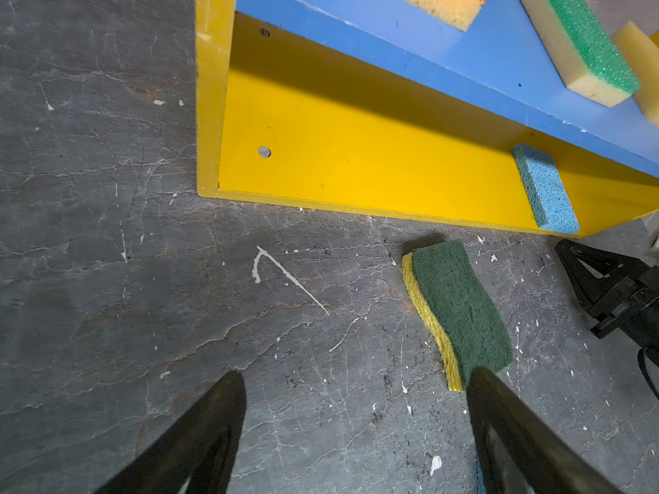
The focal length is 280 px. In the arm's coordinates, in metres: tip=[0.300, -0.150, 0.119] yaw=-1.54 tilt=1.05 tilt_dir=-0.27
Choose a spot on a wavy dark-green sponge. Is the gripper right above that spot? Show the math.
Wavy dark-green sponge: pixel (458, 312)
Spot straight below the gripper: (282, 394)
Error right in the picture ~ 0.136 m
Error up in the picture ~ 0.057 m
Picture right, in the arm's axes = (cos(yaw), sin(yaw)) = (cos(-1.54), sin(-1.54)) = (0.031, -1.000)
Picture up, in the arm's axes = (-sin(yaw), cos(yaw)) = (1.000, 0.031)
Move = error right * picture right + error up * picture up = 0.136 * (0.031, -1.000) + 0.057 * (1.000, 0.031) = (0.061, -0.134) m
Goal = tip + move = (0.300, -0.150) + (0.061, -0.134) = (0.361, -0.284) m
Length of the move = sqrt(0.061**2 + (-0.134)**2) = 0.147 m
Lined up (within 0.02 m)? 0.147 >= 0.02, so no
